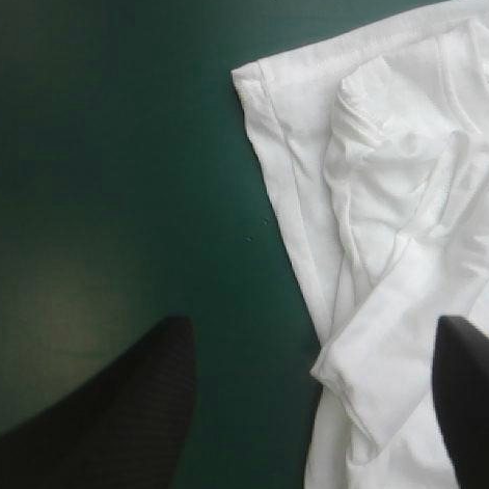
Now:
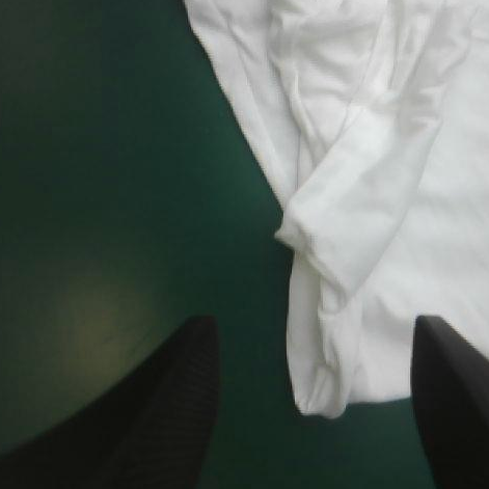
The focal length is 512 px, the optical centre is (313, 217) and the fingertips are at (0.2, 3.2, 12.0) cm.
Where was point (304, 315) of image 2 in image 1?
[328, 451]
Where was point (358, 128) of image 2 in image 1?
[405, 262]
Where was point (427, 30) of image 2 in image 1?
[486, 169]
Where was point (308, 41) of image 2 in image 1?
[368, 169]
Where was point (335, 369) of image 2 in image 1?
out of view
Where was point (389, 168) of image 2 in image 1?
[434, 314]
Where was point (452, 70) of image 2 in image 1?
out of view
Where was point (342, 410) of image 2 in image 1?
out of view
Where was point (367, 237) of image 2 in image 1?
[404, 390]
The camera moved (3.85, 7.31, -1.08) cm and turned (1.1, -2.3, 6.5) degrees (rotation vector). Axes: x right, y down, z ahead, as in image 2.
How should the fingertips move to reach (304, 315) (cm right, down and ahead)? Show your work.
Match in image 1: (328, 451)
Lens distortion: small
Without the rotation = (328, 451) rotated by (-1.1, 2.3, -6.5) degrees = (376, 459)
Shift in y = 459 − 315 = 144 px
Pixels from centre = 459 − 217 = 242 px
Depth = (focal length × move down − pixels from centre × move ahead) ÷ shift = (512 × 7.31 − 242 × (-1.08)) ÷ 144 = (3742.72 − (-261.36)) ÷ 144 = 4004.08 ÷ 144 = 27.8 cm
Right of the camera = (x − centre x) × depth ÷ focal length = (304 − 313) × 27.8 ÷ 512 = -0.5 cm
Down from the camera = (y − centre y) × depth ÷ focal length = (315 − 217) × 27.8 ÷ 512 = 5.3 cm
From the fingertips = (right, down, depth) − fingertips = (-0.5, 5.3, 27.8) − (0.2, 3.2, 12.0) = (-0.7, 2.1, 15.8) cm
Is that point where the fingertips would close? no
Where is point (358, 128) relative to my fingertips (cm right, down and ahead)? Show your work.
Match in image 1: (405, 262)
Lens distortion: small
Without the rotation = (405, 262) rotated by (-1.1, 2.3, -6.5) degrees = (432, 260)
Shift in y = 260 − 128 = 132 px
Pixels from centre = 260 − 217 = 43 px
Depth = (focal length × move down − pixels from centre × move ahead) ÷ shift = (512 × 7.31 − 43 × (-1.08)) ÷ 132 = (3742.72 − (-46.44)) ÷ 132 = 3789.16 ÷ 132 = 28.7 cm
Right of the camera = (x − centre x) × depth ÷ focal length = (358 − 313) × 28.7 ÷ 512 = 2.5 cm
Down from the camera = (y − centre y) × depth ÷ focal length = (128 − 217) × 28.7 ÷ 512 = -5.0 cm
From the fingertips = (right, down, depth) − fingertips = (2.5, -5.0, 28.7) − (0.2, 3.2, 12.0) = (2.3, -8.2, 16.7) cm
Is that point where the fingertips would close? no
